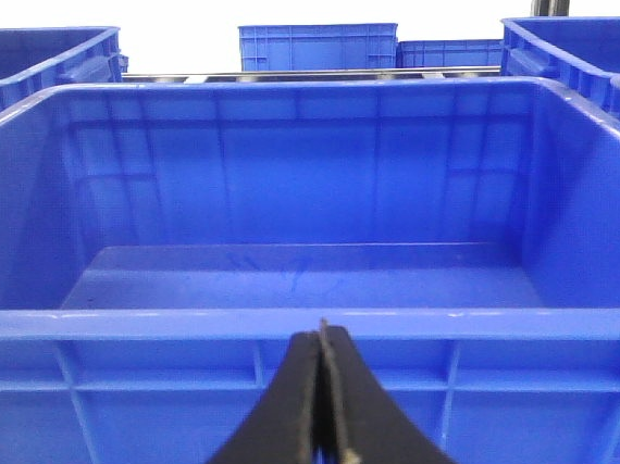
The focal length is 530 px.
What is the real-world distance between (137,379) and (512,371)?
0.136 meters

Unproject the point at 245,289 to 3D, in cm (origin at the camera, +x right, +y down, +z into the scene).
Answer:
(-5.7, 5.0, 47.0)

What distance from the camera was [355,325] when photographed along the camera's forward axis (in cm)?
18.5

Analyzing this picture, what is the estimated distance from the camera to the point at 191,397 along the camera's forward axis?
20.6cm

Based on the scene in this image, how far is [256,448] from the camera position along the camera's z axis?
72 mm

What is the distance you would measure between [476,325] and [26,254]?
34.6 centimetres

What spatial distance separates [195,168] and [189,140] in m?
0.027

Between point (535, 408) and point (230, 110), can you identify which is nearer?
point (535, 408)

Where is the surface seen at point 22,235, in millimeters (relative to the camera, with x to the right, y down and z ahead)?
(-212, 2, 398)

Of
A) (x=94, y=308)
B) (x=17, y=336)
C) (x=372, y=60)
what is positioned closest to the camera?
(x=17, y=336)

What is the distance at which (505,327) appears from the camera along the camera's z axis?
0.182 meters

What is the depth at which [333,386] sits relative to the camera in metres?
0.088

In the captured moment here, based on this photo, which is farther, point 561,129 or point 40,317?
point 561,129

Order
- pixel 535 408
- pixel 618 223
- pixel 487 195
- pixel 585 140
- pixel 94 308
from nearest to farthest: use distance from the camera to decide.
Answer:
pixel 535 408, pixel 618 223, pixel 585 140, pixel 94 308, pixel 487 195

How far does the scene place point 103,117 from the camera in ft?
1.530

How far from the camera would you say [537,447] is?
0.217m

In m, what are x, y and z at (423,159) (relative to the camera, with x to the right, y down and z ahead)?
(0.102, -0.066, 0.482)

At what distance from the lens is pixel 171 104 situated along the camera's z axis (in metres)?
0.459

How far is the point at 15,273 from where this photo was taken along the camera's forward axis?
38.9cm

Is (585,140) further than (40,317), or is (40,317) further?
(585,140)

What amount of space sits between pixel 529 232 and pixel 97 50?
55.1 cm

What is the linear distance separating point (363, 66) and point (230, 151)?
1.083 m

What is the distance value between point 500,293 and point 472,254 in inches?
2.35
